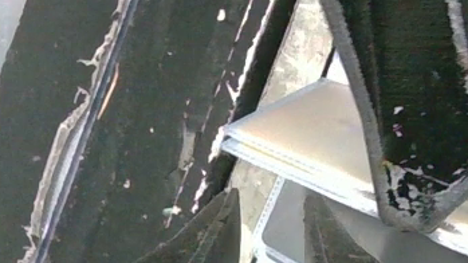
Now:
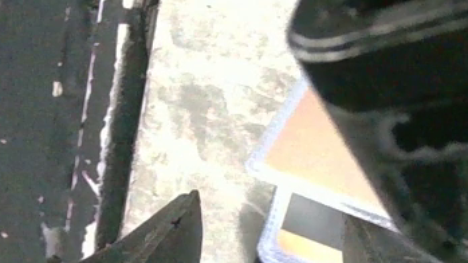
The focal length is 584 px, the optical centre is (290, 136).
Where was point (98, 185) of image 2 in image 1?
[236, 94]
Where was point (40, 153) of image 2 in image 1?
[196, 65]
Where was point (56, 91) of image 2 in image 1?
[220, 17]
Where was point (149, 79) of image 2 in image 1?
[295, 12]
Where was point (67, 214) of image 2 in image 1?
[206, 117]
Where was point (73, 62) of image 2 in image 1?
out of view
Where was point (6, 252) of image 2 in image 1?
[149, 145]
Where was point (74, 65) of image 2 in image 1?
out of view
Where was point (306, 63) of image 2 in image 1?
moved
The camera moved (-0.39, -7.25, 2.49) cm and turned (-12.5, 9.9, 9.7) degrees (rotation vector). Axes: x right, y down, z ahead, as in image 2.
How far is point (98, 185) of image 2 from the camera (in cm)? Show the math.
In image 1: (236, 94)
Lens distortion: small
Without the rotation = (236, 94) rotated by (12.5, -9.9, -9.7) degrees = (109, -22)
Disparity in y = -22 - 185 = -207 px
Pixels from centre = -22 - 136 = -158 px
Depth = (focal length * move down - pixels from centre * move ahead) / disparity = (584 * (-7.25) - (-158) * 2.49) / (-207) = (-4234 - (-393.42)) / (-207) = -3840.58 / (-207) = 18.6 cm
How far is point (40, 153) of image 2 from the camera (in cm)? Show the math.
In image 1: (196, 65)
Lens distortion: small
Without the rotation = (196, 65) rotated by (12.5, -9.9, -9.7) degrees = (57, -48)
Disparity in y = -48 - 153 = -201 px
Pixels from centre = -48 - 136 = -184 px
Depth = (focal length * move down - pixels from centre * move ahead) / disparity = (584 * (-7.25) - (-184) * 2.49) / (-201) = (-4234 - (-458.16)) / (-201) = -3775.84 / (-201) = 18.8 cm
